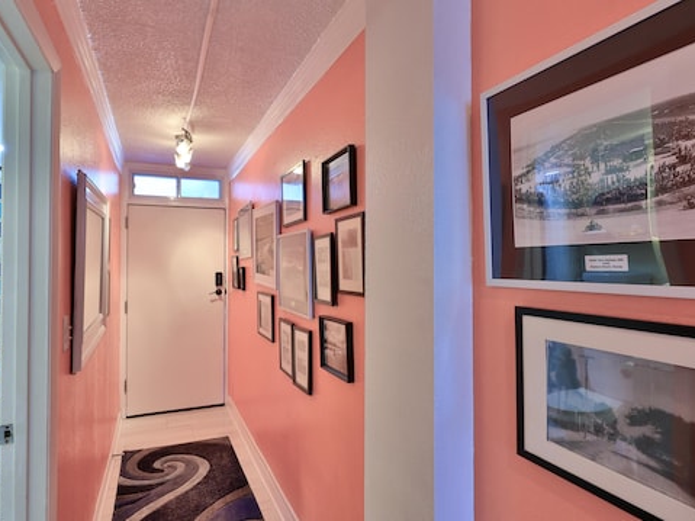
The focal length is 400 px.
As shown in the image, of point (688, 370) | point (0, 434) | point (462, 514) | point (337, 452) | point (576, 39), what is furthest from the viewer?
point (337, 452)

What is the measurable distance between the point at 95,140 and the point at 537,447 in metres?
2.40

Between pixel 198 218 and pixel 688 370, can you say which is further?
pixel 198 218

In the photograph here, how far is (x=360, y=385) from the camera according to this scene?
1472 mm

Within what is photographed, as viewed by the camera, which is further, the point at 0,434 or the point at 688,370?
the point at 0,434

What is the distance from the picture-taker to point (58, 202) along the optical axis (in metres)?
1.24

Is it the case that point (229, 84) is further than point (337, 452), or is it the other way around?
point (229, 84)

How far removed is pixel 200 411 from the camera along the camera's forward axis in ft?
12.4

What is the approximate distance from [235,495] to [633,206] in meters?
2.62

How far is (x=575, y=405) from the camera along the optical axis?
2.50 ft

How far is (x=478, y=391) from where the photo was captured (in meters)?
0.98

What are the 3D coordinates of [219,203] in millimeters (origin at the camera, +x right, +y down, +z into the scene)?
(-1298, -571, 3927)

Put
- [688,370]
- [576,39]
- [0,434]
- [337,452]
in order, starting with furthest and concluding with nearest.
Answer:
[337,452]
[0,434]
[576,39]
[688,370]

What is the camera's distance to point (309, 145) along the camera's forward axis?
1923 millimetres

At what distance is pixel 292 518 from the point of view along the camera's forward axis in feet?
6.99

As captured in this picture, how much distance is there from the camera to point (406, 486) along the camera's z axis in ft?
3.43

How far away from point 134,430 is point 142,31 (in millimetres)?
3169

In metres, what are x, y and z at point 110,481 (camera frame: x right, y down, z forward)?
(-1.54, 1.44, 2.48)

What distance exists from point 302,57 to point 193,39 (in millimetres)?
477

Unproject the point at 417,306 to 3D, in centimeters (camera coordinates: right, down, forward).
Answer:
(17, 12, 102)

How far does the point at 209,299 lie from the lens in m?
3.90

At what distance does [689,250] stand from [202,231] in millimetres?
3798

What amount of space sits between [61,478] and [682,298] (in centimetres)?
181
